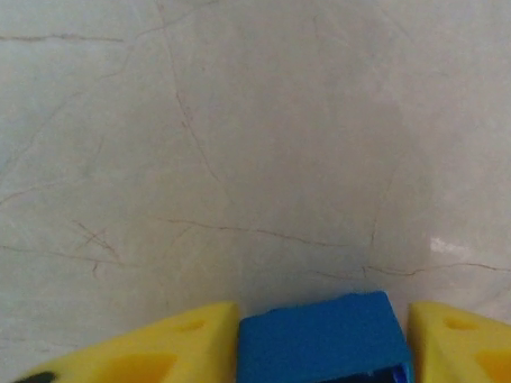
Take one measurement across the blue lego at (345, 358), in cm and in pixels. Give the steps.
Actual span: about 3.1 cm
Endpoints: (238, 358), (410, 358)
Apparent span = 410 - 238 = 172 px
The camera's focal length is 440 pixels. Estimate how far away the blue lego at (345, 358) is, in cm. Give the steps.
Depth = focal length * actual span / apparent span = 440 * 3.1 / 172 = 7.9 cm
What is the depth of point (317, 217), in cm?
9.0
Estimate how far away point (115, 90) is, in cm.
7.6
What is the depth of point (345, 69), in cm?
8.0
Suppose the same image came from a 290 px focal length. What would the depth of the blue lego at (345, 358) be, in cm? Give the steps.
Depth = focal length * actual span / apparent span = 290 * 3.1 / 172 = 5.2 cm
